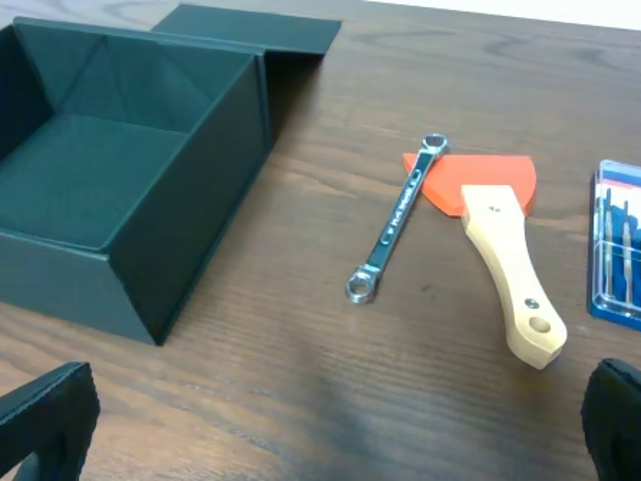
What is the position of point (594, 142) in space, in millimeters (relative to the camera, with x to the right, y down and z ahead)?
(220, -78, 373)

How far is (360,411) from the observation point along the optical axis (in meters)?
0.230

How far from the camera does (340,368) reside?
244 millimetres

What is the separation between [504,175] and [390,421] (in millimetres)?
196

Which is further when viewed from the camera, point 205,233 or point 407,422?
point 205,233

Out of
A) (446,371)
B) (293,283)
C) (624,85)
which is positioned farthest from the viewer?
(624,85)

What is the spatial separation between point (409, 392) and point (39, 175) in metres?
0.300

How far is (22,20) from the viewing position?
333 millimetres

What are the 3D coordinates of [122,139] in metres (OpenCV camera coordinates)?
(-0.159, -0.080, 0.368)

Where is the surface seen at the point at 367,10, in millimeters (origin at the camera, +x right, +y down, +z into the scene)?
(55, -269, 540)

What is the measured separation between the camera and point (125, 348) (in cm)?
25.0

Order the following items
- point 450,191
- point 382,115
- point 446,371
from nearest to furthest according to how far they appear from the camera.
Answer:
point 446,371, point 450,191, point 382,115

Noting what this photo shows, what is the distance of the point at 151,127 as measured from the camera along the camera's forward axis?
37.8cm

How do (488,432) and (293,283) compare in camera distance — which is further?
(293,283)

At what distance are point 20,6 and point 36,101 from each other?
10.70 inches

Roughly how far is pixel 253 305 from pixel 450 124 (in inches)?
9.16

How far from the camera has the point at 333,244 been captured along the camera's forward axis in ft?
0.985

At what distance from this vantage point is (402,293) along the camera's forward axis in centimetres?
27.6

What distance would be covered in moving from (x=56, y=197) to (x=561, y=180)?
366mm

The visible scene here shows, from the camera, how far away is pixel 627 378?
83 millimetres

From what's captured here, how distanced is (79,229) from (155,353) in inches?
4.51

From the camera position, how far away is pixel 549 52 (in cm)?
47.5
